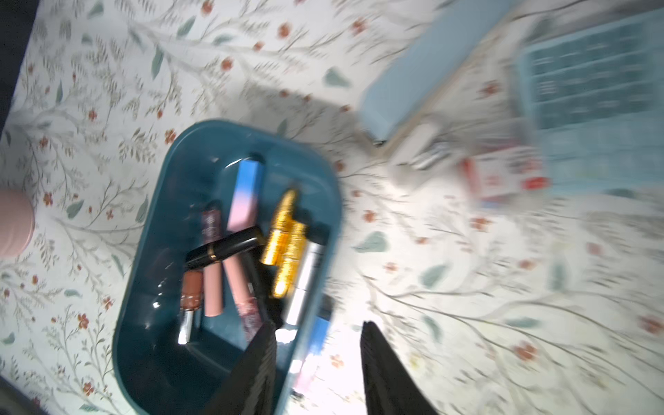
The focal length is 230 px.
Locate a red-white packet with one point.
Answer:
[503,176]

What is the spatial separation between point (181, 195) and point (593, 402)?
1.235 ft

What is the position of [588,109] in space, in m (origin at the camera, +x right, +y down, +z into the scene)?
(0.206, -0.067, 0.179)

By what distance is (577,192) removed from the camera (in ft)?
0.622

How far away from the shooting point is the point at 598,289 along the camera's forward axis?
186mm

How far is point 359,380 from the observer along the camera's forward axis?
22.1 cm

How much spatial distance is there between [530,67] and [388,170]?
142mm

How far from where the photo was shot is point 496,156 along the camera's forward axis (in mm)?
184

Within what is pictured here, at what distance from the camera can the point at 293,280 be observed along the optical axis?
0.727ft

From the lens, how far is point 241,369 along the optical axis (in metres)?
0.070

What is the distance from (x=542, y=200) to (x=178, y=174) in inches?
12.18

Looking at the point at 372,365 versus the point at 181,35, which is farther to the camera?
the point at 181,35

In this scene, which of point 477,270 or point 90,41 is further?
point 90,41

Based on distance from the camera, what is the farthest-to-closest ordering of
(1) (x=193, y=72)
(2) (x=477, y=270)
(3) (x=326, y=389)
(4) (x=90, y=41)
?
(4) (x=90, y=41)
(1) (x=193, y=72)
(3) (x=326, y=389)
(2) (x=477, y=270)

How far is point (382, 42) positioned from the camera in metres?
0.231

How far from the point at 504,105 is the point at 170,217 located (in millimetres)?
308

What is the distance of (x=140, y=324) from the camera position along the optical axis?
0.669 feet

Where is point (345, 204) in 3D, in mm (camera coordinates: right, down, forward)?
(24, 1, 232)
